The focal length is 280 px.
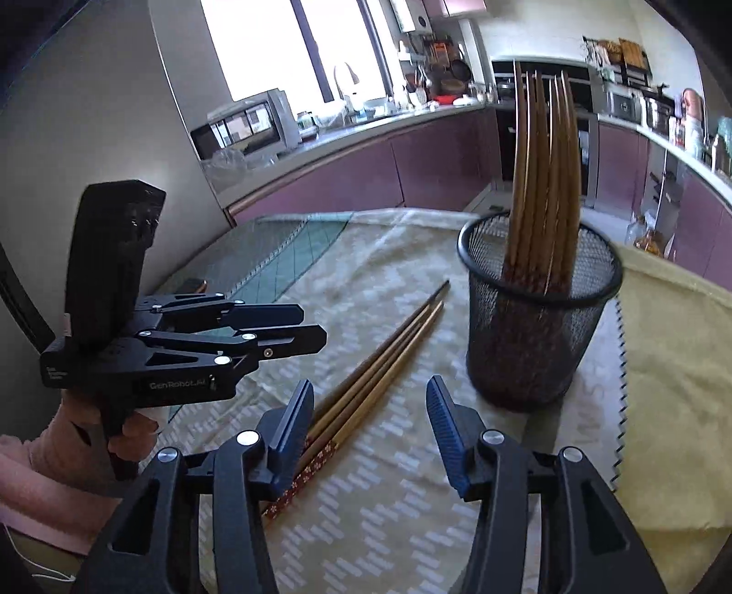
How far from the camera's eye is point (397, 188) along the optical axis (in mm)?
1123

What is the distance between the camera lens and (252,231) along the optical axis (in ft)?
1.603

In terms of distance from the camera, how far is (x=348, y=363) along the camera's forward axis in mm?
223

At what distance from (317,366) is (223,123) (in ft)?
2.852

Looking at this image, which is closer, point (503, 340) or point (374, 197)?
point (503, 340)

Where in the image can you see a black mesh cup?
(540, 329)

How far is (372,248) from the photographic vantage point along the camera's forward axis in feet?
1.083

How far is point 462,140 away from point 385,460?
1.947 m

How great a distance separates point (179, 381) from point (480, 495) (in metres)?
0.122

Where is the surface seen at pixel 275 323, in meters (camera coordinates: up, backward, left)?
(-0.005, -0.201, 0.068)

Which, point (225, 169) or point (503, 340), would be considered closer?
point (503, 340)

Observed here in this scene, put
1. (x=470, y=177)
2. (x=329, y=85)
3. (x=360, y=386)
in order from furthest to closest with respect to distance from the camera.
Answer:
1. (x=470, y=177)
2. (x=329, y=85)
3. (x=360, y=386)

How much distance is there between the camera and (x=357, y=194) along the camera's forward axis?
0.946 m

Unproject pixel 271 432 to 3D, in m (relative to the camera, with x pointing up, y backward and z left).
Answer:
(-0.039, -0.084, 0.032)

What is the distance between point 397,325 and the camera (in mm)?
238

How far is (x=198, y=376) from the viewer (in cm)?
10.4

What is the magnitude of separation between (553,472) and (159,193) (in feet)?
0.774

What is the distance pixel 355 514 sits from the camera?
136 millimetres
